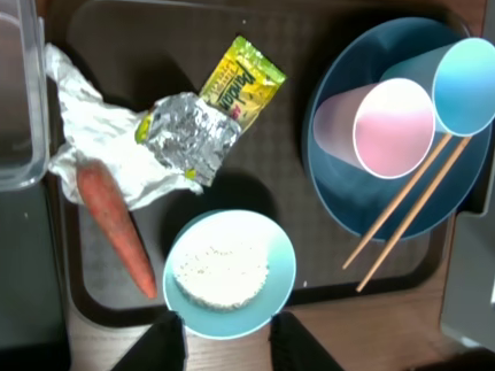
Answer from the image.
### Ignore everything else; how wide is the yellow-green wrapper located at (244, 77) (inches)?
The yellow-green wrapper located at (244, 77): about 2.2in.

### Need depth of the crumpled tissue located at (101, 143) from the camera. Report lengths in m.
Depth: 0.300m.

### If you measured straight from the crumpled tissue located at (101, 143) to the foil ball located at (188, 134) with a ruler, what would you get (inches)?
Close to 2.8in.

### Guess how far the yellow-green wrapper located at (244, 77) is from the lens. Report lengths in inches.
Close to 13.1in.

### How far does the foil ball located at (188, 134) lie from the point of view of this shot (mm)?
306mm from the camera.

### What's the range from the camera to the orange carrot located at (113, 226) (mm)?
Roughly 304mm.

